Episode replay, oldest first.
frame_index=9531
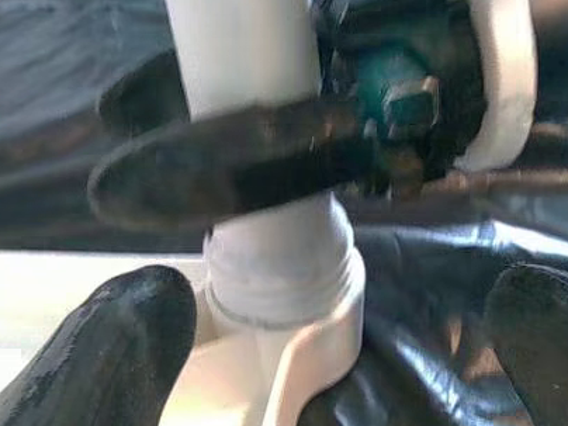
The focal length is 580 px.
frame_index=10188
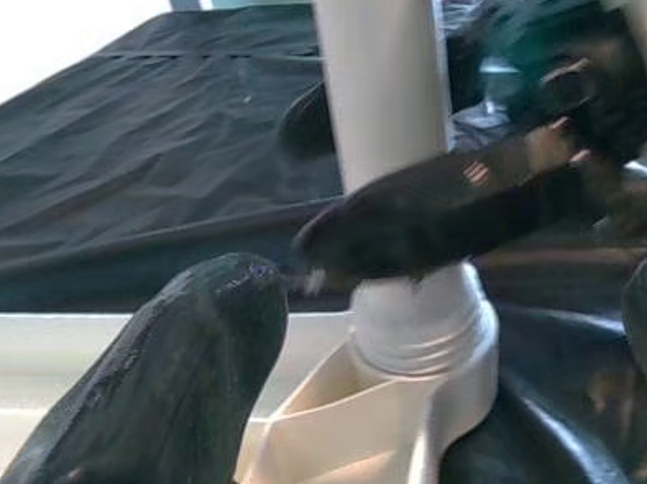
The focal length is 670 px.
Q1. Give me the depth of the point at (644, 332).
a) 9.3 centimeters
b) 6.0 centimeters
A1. a

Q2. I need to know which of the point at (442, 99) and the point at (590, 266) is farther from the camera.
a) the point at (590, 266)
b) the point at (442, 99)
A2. a

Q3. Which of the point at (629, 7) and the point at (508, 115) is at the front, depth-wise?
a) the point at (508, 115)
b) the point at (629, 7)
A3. b

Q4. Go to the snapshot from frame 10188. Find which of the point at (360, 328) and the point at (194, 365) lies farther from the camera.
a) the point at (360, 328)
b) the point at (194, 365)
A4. a

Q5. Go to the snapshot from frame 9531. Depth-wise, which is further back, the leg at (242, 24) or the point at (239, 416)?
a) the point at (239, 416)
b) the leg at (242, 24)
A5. a

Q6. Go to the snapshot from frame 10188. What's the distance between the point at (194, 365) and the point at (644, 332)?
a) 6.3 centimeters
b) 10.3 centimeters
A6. a

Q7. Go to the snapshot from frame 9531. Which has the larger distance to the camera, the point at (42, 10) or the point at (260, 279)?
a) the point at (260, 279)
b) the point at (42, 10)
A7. b

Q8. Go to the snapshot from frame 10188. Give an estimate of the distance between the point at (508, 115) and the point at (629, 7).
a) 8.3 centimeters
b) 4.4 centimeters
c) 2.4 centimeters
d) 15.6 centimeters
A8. b

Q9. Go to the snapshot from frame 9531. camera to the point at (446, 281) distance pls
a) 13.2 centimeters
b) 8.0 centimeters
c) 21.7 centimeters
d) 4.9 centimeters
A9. c

